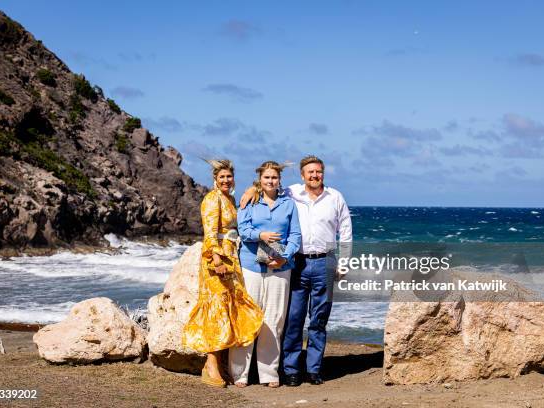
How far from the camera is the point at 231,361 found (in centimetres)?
712

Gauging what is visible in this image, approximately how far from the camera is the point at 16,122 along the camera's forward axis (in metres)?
37.5

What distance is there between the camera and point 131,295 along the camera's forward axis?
17.7 meters

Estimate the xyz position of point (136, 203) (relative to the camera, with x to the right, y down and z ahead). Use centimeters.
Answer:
(-762, -3, 3899)

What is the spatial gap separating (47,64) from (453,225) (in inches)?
1759

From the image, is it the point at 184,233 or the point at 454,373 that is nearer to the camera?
the point at 454,373

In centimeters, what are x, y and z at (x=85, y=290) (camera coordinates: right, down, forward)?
(-495, 230, 1840)

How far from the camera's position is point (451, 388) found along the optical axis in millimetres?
6721

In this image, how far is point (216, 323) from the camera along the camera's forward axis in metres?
6.89

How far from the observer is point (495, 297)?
693 centimetres

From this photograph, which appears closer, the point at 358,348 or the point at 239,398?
the point at 239,398

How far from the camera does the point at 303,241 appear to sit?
6.94 m

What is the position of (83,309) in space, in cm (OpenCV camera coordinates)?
(-221, 124, 813)

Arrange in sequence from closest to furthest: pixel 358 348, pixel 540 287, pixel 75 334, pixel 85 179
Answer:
1. pixel 75 334
2. pixel 358 348
3. pixel 540 287
4. pixel 85 179

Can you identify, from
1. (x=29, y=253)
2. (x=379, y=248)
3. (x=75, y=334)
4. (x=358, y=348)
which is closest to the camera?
(x=75, y=334)

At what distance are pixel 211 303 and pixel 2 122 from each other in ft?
108

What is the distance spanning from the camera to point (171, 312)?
7662 mm

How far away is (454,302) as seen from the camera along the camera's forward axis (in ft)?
22.4

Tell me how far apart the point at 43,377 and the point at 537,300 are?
16.9ft

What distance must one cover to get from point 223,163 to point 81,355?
9.29 feet

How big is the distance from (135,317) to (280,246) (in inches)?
127

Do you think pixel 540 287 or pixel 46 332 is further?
pixel 540 287

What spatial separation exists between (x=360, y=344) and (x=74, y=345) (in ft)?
14.6
